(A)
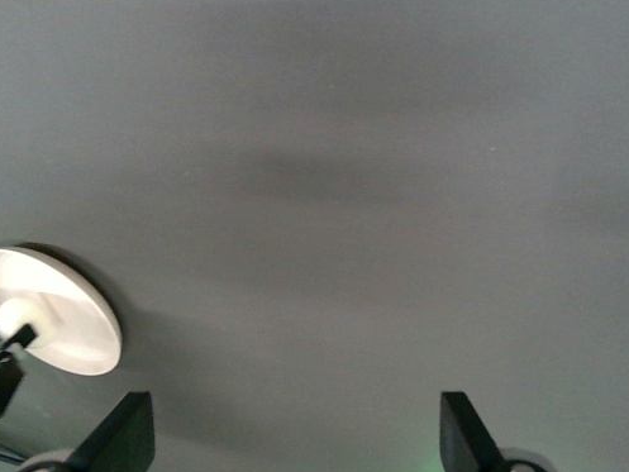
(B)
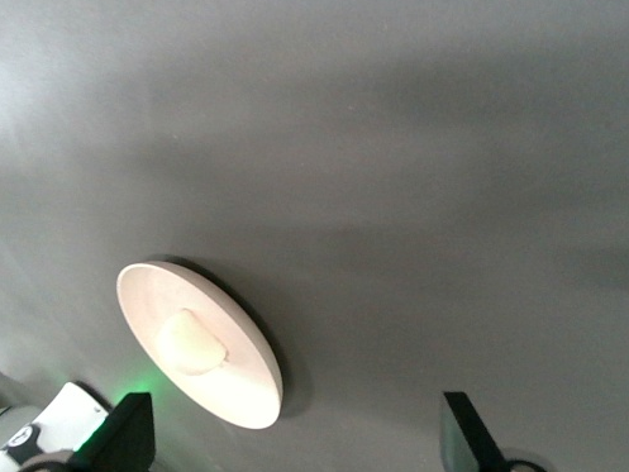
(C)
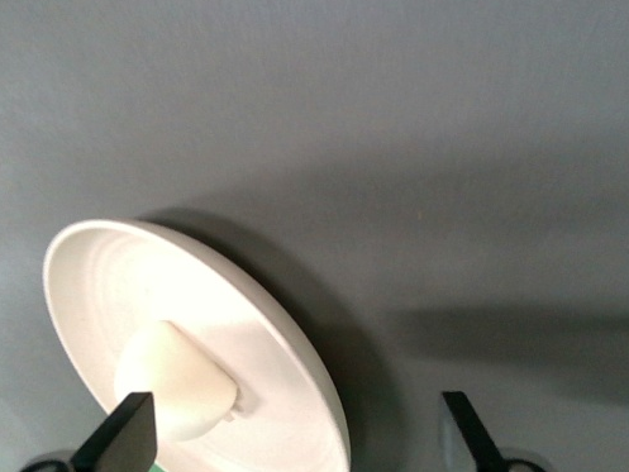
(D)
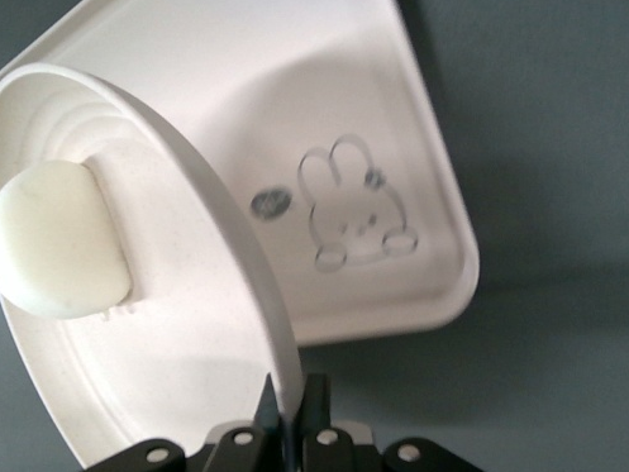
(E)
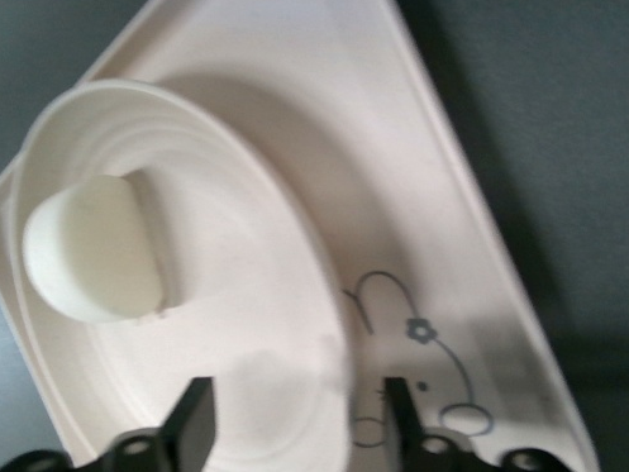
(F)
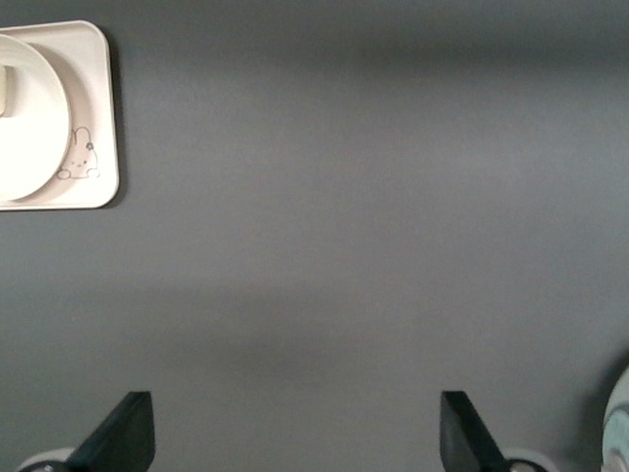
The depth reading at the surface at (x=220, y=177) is 57.7 cm.
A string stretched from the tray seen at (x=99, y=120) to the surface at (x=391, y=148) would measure 35.3 cm.
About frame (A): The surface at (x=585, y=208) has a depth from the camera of 32.6 cm.
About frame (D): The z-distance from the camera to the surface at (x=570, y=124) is 19.4 cm.
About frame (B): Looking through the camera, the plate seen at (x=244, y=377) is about 47.4 cm away.
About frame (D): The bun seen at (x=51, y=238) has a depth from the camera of 19.2 cm.
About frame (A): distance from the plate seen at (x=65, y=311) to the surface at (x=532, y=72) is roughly 55.6 cm
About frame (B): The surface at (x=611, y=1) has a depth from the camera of 16.7 cm.
